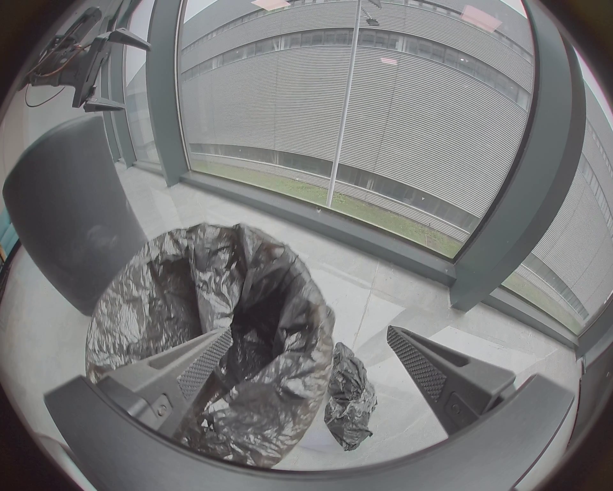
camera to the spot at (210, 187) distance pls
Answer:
69.9 centimeters
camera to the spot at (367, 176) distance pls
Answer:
45.8 centimeters
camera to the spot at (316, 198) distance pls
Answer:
58.3 centimeters
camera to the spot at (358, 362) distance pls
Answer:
24.6 centimeters
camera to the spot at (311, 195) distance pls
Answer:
58.6 centimeters
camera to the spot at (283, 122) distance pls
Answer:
46.6 centimeters
